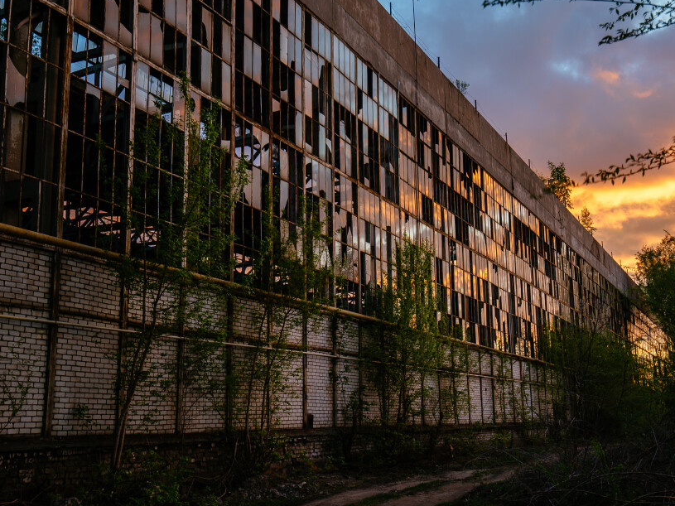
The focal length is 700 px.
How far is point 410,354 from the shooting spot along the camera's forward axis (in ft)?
72.4

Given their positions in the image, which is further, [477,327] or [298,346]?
[477,327]

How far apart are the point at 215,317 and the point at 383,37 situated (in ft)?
48.5

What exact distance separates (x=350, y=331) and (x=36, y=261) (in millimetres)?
10938

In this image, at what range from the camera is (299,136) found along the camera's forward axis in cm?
1938

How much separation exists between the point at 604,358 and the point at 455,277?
23.8 ft

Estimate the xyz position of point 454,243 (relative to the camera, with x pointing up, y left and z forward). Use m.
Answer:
(0.39, -5.02, 29.79)

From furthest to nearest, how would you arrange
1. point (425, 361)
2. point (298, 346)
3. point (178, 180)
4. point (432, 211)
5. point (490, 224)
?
point (490, 224)
point (432, 211)
point (425, 361)
point (298, 346)
point (178, 180)

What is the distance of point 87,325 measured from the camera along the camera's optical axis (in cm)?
1193

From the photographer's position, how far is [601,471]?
10601 mm

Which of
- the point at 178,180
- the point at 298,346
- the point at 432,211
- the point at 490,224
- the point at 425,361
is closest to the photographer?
the point at 178,180

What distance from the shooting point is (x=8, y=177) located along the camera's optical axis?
36.5ft

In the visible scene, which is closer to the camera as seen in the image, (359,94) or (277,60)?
(277,60)

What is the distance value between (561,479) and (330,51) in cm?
1514

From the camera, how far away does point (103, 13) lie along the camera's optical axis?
13282 mm

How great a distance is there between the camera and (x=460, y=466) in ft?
69.4

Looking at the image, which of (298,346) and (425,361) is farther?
(425,361)

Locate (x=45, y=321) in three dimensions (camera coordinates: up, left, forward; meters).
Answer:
(-1.08, 4.57, 11.19)

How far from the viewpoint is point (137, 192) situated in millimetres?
12475

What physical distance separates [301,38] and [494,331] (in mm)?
18367

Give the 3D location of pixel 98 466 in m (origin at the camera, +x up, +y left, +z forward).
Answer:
(-3.47, 3.87, 11.58)

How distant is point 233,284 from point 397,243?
10.4m

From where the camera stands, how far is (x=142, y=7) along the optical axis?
14195 millimetres
